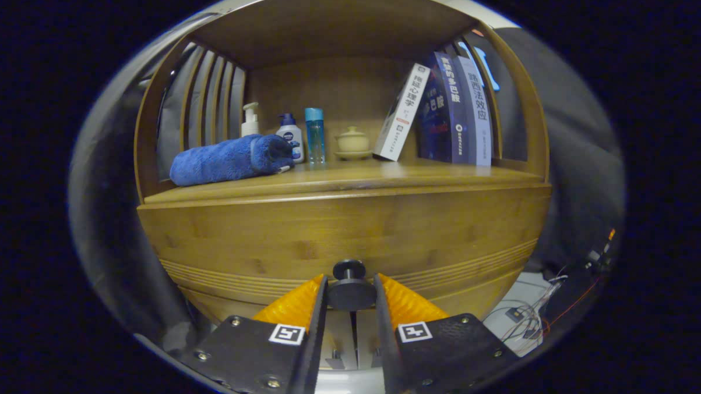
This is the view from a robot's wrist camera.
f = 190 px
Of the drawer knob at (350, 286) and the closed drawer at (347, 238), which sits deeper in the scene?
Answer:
Probably the closed drawer.
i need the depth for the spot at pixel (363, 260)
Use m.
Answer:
0.149m from the camera.
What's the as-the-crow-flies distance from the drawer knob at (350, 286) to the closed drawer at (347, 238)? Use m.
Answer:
About 0.045m apart.
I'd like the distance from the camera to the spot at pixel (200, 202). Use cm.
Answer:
It's 13.5cm away.
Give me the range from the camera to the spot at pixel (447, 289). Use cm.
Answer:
Somewhere near 15.9cm.
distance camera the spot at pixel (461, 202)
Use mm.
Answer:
Approximately 143mm.
